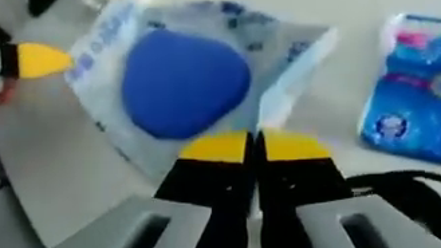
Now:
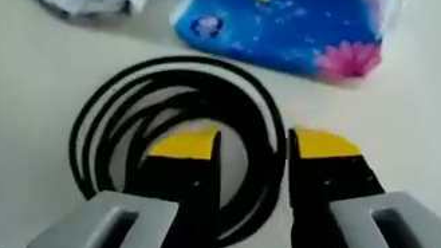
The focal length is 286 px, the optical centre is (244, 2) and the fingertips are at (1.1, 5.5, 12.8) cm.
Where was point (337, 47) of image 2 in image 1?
out of view
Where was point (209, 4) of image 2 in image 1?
[391, 103]
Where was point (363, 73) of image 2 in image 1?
out of view
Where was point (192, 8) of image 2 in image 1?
[372, 108]
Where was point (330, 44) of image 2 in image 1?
out of view
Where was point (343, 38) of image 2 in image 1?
out of view
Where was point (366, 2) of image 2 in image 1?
out of view
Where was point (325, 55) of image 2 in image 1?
out of view
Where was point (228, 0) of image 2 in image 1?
[410, 99]
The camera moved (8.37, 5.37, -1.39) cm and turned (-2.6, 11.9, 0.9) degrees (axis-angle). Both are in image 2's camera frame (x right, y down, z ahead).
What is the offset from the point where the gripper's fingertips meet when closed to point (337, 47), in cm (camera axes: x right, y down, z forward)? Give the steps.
Match in image 1: out of view, so can't triangulate
Depth: about 15.4 cm
Right of the camera: about 5.2 cm
Down from the camera: about 2.5 cm
From the fingertips = (right, down, depth) - fingertips = (5.2, 2.5, 15.4) - (1.1, 5.5, 12.8) = (4.1, -3.0, 2.6) cm
Would closing now pinch that exact spot? no
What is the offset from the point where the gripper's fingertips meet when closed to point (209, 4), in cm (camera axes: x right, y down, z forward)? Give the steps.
Match in image 1: (391, 103)
Lens distortion: too large to triangulate
Depth: about 19.1 cm
Right of the camera = (x - centre x) * depth / focal length = (209 - 244) * 19.1 / 286 = -2.3 cm
Down from the camera = (y - centre y) * depth / focal length = (4 - 2) * 19.1 / 286 = 0.1 cm
From the fingertips = (right, down, depth) - fingertips = (-2.3, 0.1, 19.1) - (1.1, 5.5, 12.8) = (-3.4, -5.4, 6.3) cm
Would closing now pinch that exact spot? no
